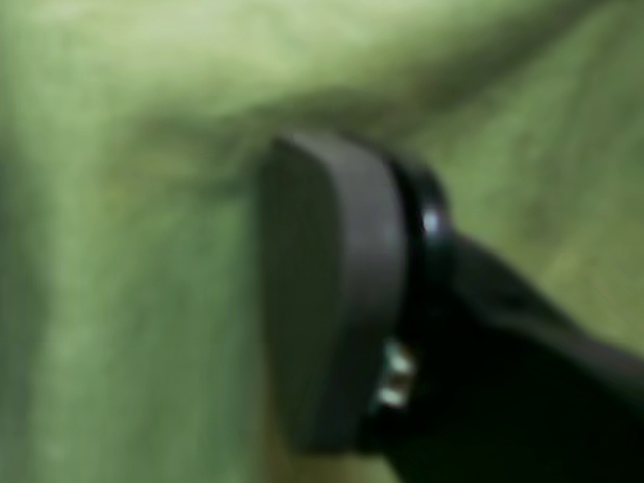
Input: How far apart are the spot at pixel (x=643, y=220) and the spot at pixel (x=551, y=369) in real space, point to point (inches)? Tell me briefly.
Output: approx 5.1 inches
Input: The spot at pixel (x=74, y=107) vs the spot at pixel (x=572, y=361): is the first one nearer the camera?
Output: No
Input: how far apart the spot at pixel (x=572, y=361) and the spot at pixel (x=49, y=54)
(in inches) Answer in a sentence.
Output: They're about 3.3 inches apart.
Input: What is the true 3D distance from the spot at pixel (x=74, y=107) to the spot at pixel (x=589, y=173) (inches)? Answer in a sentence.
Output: My estimate is 4.7 inches.
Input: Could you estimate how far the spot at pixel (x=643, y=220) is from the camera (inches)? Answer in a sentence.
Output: That's 7.6 inches.
